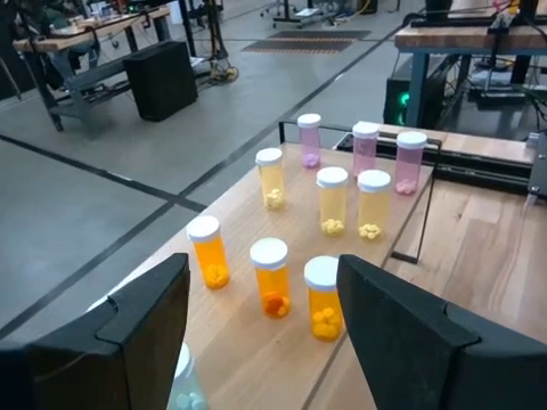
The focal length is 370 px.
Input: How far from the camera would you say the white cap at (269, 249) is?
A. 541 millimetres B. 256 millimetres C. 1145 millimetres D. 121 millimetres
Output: B. 256 millimetres
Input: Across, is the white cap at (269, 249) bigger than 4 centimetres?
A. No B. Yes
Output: A. No
